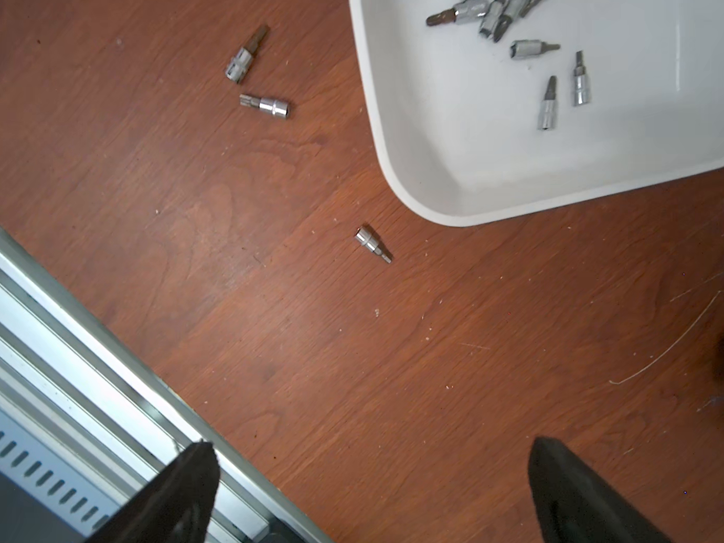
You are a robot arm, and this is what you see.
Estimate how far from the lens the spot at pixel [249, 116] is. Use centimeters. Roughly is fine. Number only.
25
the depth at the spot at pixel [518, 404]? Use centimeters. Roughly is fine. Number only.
30
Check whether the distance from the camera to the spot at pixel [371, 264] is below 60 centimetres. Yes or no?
Yes.
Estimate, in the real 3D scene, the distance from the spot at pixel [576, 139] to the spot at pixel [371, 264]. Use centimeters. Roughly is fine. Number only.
18
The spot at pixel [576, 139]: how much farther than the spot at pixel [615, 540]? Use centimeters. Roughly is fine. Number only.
19
